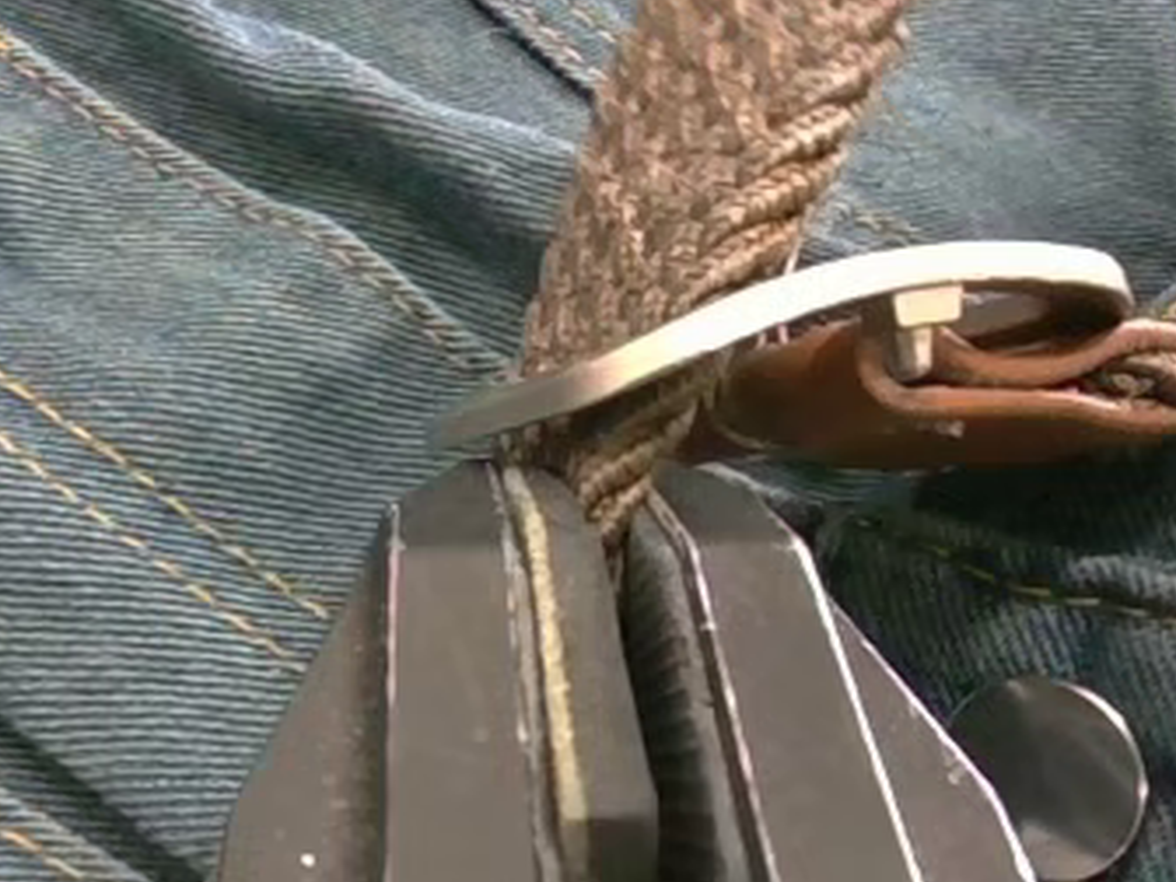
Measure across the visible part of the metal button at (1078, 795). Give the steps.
Real size ≈ 1.4 cm
Edges: (1011, 681), (1118, 861)
Apparent size = √((1118 − 1011)² + (861 − 681)²) = 209 px
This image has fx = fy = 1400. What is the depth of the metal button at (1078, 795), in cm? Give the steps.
Depth = focal length × real size / apparent size = 1400 × 1.4 / 209 = 9.4 cm
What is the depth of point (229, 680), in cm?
13.3
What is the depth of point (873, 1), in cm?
8.7
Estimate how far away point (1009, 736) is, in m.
0.097
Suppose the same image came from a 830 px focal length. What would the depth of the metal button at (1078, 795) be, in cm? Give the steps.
Depth = focal length × real size / apparent size = 830 × 1.4 / 209 = 5.6 cm
